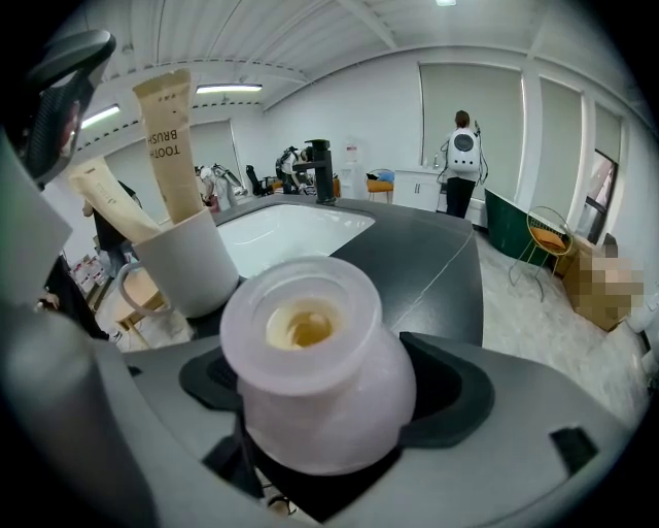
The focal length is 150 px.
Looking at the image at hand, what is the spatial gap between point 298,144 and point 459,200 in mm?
3693

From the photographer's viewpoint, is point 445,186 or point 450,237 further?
point 445,186

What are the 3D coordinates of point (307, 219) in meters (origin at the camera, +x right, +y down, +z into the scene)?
(-0.051, -0.098, 0.377)

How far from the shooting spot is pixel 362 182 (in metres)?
2.837

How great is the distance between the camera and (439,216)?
12.06 inches

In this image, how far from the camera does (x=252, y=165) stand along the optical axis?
3.877 m

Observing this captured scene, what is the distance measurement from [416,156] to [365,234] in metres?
2.726

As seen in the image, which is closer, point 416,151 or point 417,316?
point 417,316

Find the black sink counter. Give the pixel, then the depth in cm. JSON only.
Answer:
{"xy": [422, 262], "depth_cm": 17.7}

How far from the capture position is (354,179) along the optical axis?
8.775 feet

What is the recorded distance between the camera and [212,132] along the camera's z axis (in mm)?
2839

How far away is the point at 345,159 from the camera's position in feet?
8.564

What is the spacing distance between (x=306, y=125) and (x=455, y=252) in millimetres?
4143

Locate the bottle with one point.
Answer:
(314, 366)

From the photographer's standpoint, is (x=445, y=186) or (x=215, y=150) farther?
(x=215, y=150)

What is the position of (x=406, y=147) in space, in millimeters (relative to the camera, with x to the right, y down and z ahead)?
(1266, -1786, 2047)

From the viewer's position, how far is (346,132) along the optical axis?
8.222ft

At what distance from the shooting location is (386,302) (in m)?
0.135

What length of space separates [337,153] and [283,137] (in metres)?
1.865
